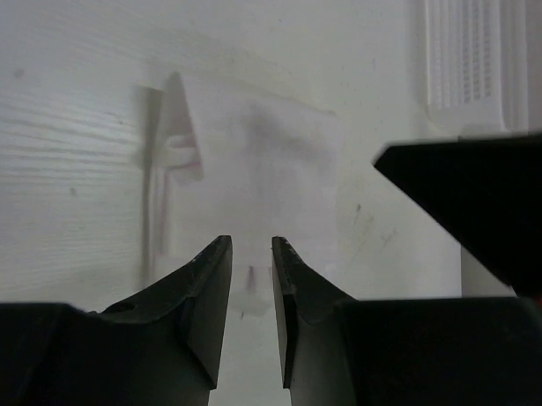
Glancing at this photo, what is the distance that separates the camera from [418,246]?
52.3cm

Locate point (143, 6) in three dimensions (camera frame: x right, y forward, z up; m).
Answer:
(-0.082, 0.218, 0.126)

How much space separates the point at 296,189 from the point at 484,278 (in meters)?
0.558

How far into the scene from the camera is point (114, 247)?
0.200m

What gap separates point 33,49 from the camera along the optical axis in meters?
0.173

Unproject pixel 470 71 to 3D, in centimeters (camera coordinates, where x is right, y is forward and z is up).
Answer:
(28.8, 50.2, 19.0)

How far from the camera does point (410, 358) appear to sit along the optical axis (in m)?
0.030

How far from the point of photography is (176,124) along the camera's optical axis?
23.2 cm

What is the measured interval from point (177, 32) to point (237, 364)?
24.9 centimetres

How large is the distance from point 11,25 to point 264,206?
0.198 m

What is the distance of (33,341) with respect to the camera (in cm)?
3.1

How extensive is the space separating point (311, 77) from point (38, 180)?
259 mm

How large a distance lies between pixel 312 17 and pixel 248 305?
28.5 centimetres

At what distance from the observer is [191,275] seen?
0.318 feet

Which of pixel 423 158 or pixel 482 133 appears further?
pixel 482 133

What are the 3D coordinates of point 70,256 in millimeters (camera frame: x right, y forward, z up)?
(-110, 183, -29)

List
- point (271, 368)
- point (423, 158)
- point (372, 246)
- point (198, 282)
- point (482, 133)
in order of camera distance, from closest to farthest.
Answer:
point (198, 282), point (423, 158), point (271, 368), point (372, 246), point (482, 133)

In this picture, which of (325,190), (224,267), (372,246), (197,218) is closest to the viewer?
(224,267)

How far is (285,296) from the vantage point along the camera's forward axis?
83mm

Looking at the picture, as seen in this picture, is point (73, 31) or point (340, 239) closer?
point (73, 31)

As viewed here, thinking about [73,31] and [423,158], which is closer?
[423,158]

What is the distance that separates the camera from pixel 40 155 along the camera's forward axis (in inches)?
6.87

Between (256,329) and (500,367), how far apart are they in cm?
26.9
